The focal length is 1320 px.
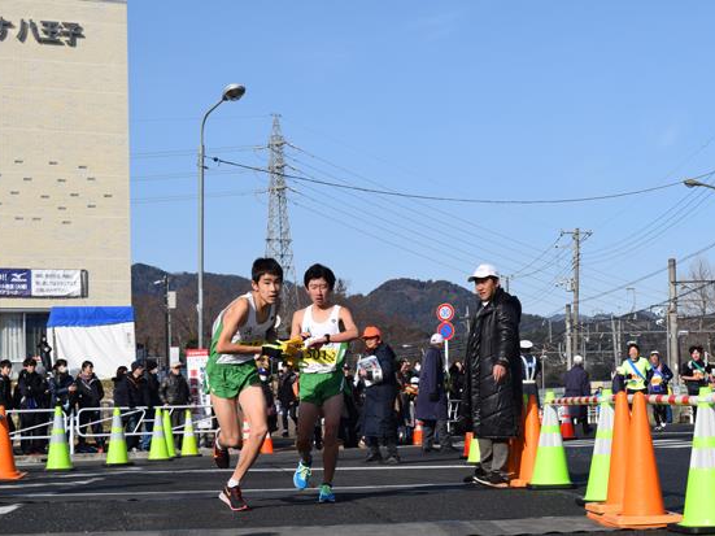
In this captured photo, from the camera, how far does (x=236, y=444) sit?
10.1 metres

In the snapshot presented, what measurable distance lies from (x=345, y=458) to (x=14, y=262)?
3081 centimetres

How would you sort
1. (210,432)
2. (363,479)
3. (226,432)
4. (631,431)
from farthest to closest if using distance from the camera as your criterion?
(210,432) → (363,479) → (226,432) → (631,431)

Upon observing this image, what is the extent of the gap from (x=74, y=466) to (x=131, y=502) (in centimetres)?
1006

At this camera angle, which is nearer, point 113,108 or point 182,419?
point 182,419

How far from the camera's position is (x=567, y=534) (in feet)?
25.6

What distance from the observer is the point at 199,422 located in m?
26.4

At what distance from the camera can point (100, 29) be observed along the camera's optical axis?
49511 mm

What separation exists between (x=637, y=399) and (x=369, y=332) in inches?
375

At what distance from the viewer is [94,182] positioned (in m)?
49.6

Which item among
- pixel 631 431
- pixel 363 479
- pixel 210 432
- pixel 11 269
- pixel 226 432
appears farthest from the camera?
pixel 11 269

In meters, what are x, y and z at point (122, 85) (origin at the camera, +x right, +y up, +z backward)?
(-8.88, 6.92, -49.95)

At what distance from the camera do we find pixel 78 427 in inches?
911

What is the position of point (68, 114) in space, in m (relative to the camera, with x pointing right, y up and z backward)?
(-10.81, 5.72, -49.35)

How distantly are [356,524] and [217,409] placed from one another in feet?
6.57

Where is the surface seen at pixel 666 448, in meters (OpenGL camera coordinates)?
(4.53, -2.64, -19.42)

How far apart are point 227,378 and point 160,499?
4.99ft

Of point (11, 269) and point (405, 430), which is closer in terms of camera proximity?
point (405, 430)

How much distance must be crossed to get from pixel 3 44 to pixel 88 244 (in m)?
7.99

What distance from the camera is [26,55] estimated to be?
48.9 m

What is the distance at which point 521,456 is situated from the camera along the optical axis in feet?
37.3

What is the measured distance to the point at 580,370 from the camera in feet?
93.5

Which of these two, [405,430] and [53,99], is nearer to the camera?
[405,430]
